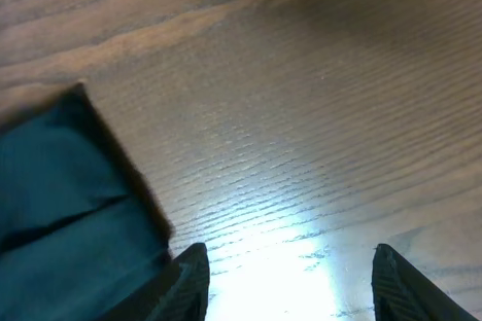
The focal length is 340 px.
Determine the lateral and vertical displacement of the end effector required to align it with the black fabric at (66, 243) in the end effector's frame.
16.5 centimetres to the left, 9.3 centimetres down
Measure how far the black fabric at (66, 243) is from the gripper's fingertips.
22.3 centimetres
